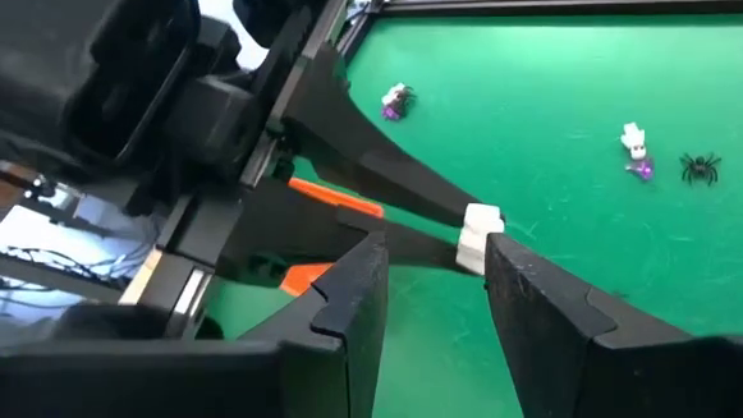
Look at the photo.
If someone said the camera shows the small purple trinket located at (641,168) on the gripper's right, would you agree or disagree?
agree
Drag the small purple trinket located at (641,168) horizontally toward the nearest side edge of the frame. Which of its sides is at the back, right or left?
left
